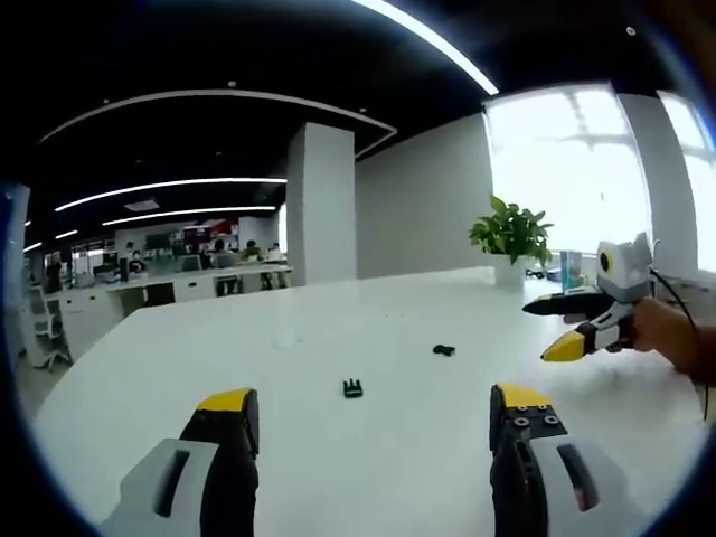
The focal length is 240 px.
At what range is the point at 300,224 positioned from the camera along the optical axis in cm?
255.2

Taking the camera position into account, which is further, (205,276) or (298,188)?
(298,188)

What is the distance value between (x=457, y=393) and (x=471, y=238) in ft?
3.002

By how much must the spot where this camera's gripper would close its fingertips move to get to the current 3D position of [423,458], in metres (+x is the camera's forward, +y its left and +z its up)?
(0.011, -0.042, -0.079)

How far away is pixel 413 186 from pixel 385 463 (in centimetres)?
312.3

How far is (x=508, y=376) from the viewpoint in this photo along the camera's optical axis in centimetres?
23.3

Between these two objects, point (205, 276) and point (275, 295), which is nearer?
point (275, 295)

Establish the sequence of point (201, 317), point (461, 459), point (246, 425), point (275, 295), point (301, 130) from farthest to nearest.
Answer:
point (301, 130) > point (275, 295) > point (201, 317) > point (461, 459) > point (246, 425)

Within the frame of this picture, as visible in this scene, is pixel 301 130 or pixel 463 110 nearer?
pixel 463 110

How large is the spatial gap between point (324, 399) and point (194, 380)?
168mm

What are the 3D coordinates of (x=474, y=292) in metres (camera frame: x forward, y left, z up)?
(0.745, -0.357, -0.036)

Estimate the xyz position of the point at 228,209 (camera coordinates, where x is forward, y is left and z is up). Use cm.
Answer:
(448.7, 316.2, 162.4)

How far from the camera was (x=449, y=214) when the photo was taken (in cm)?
253.6

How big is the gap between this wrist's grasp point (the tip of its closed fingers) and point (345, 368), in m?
0.170

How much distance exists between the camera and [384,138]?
2.922 meters

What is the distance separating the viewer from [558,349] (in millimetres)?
171

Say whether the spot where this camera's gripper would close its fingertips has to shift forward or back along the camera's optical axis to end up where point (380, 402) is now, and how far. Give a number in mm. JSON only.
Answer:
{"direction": "forward", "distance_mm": 87}

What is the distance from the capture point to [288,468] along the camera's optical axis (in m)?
0.122

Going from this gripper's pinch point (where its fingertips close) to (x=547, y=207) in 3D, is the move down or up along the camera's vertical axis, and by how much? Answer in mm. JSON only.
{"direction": "up", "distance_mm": 768}

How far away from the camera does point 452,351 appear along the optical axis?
0.312 m

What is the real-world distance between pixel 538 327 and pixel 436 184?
261.4cm

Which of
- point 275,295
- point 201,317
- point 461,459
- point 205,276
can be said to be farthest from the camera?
point 205,276

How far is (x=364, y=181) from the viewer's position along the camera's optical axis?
11.880 ft

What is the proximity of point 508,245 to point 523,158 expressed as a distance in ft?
6.188

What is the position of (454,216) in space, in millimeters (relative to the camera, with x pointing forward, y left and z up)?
(2487, -967, 739)

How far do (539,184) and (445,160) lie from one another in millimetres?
1161

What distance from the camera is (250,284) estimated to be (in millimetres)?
3699
